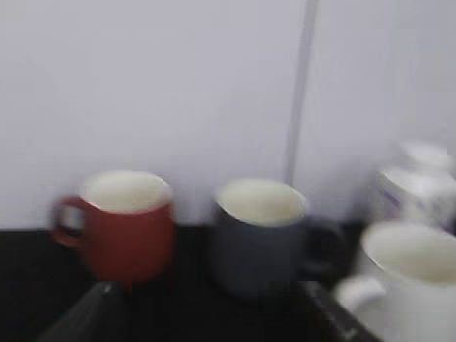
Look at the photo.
[request] Ignore everything else; how wide is the grey mug? Answer in inches.
[reply] 4.2
[request] How much distance separates the camera from the grey mug? Answer in inches.
[reply] 15.8
